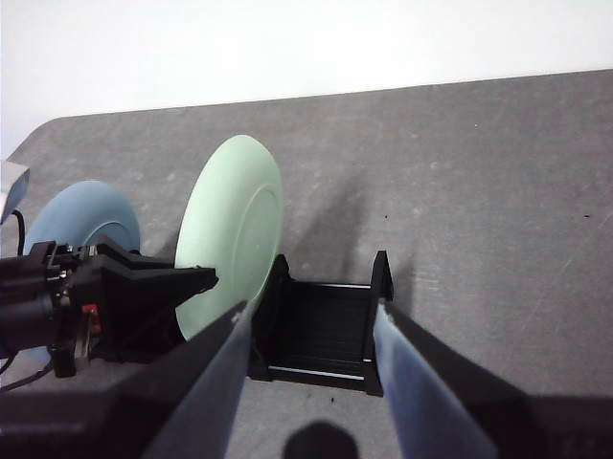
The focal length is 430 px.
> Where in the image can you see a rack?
(326, 330)
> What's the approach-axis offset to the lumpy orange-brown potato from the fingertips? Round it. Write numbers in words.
Not found
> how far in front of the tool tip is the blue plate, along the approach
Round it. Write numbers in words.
Twenty-seven centimetres
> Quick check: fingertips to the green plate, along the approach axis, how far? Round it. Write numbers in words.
Nineteen centimetres
